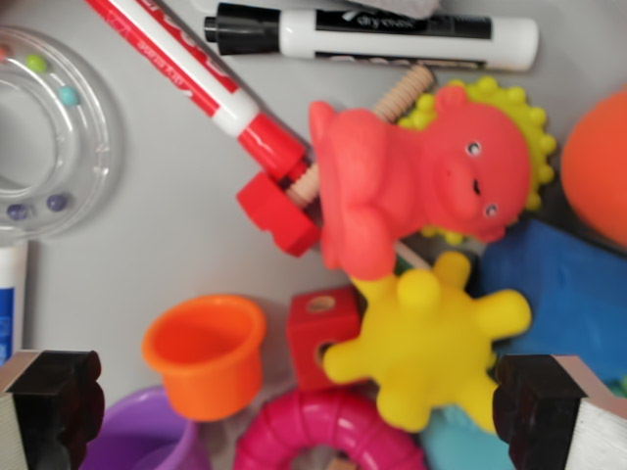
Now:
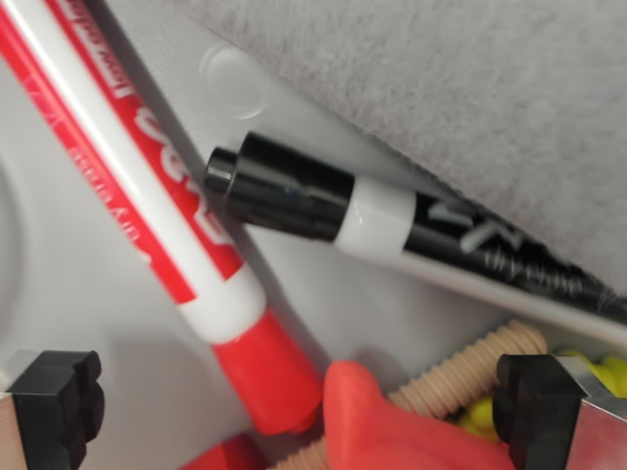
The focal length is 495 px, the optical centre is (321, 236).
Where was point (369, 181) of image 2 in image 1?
[289, 11]
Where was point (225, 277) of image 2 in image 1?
[231, 92]
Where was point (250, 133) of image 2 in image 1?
[220, 3]
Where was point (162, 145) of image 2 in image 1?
[179, 30]
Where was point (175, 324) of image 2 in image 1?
[218, 144]
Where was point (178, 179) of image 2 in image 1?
[192, 45]
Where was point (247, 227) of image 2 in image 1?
[238, 72]
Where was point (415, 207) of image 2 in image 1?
[316, 18]
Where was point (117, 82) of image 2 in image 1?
[150, 4]
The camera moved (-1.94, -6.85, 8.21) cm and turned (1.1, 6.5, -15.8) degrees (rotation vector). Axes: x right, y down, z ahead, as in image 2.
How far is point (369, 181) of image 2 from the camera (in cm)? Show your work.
Match in image 1: (289, 11)
Lens distortion: small
With the camera's turn undone = (289, 11) rotated by (-1.1, -6.5, 15.8) degrees = (295, 13)
Disparity in y = 13 - 181 = -168 px
Pixels from centre = 13 - 236 = -223 px
Depth = (focal length * move down - pixels from centre * move ahead) / disparity = (495 * (-6.85) - (-223) * 8.21) / (-168) = (-3390.75 - (-1830.83)) / (-168) = -1559.92 / (-168) = 9.3 cm
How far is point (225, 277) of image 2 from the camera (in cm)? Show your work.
Match in image 1: (231, 92)
Lens distortion: small
With the camera's turn undone = (231, 92) rotated by (-1.1, -6.5, 15.8) degrees = (216, 72)
Disparity in y = 72 - 277 = -205 px
Pixels from centre = 72 - 236 = -164 px
Depth = (focal length * move down - pixels from centre * move ahead) / disparity = (495 * (-6.85) - (-164) * 8.21) / (-205) = (-3390.75 - (-1346.44)) / (-205) = -2044.31 / (-205) = 10.0 cm
